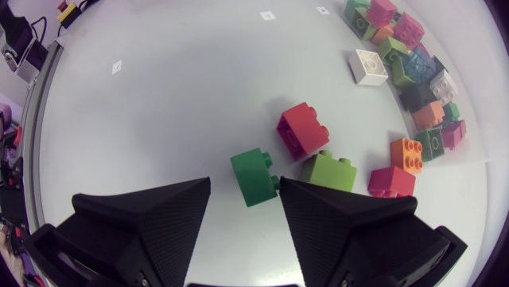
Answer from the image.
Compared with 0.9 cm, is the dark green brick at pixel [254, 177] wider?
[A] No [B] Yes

[B] Yes

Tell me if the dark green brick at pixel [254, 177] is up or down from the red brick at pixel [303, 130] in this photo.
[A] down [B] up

[A] down

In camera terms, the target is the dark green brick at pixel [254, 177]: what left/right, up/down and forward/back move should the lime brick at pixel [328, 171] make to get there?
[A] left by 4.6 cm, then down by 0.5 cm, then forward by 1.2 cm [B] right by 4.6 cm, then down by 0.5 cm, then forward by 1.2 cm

[A] left by 4.6 cm, then down by 0.5 cm, then forward by 1.2 cm

